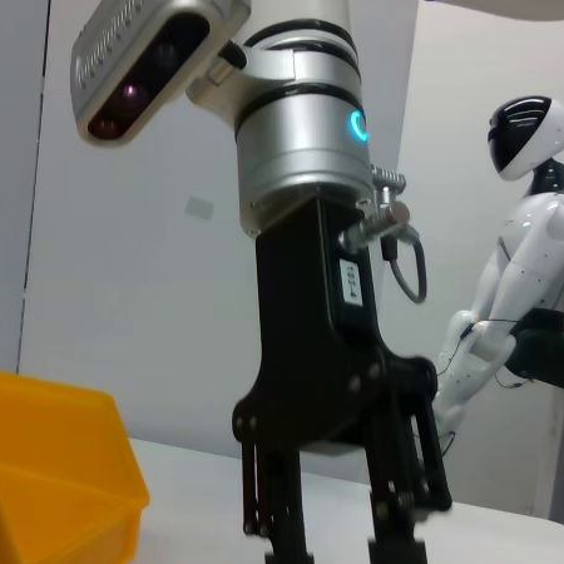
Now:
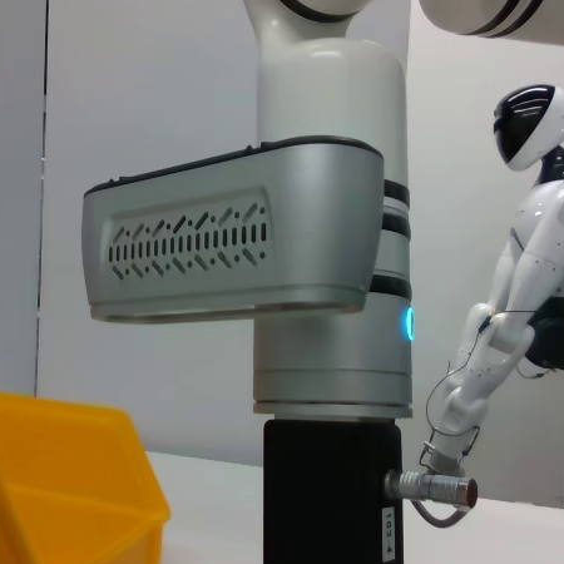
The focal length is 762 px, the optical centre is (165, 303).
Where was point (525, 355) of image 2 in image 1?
[505, 364]
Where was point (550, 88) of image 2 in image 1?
[547, 100]
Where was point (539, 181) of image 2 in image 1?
[530, 192]
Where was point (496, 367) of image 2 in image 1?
[475, 374]
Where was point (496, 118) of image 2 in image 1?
[492, 127]
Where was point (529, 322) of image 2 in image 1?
[511, 332]
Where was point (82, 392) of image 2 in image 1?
[64, 375]
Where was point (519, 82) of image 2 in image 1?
[518, 93]
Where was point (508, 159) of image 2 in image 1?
[500, 169]
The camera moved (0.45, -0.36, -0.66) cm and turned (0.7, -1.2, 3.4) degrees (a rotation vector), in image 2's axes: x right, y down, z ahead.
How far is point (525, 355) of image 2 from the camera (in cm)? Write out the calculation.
In image 1: (505, 364)
Lens distortion: small
With the camera's turn undone = (505, 364) rotated by (-0.7, 1.2, -3.4) degrees = (528, 353)
Shift in x = 528 - 525 = 3 px, too small to triangulate
Estimated depth ≈ 194.1 cm
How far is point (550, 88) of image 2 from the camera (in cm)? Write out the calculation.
In image 1: (547, 100)
Lens distortion: small
With the camera's turn undone = (547, 100) rotated by (-0.7, 1.2, -3.4) degrees = (553, 85)
Shift in x = 553 - 550 = 3 px, too small to triangulate
Estimated depth ≈ 190.4 cm
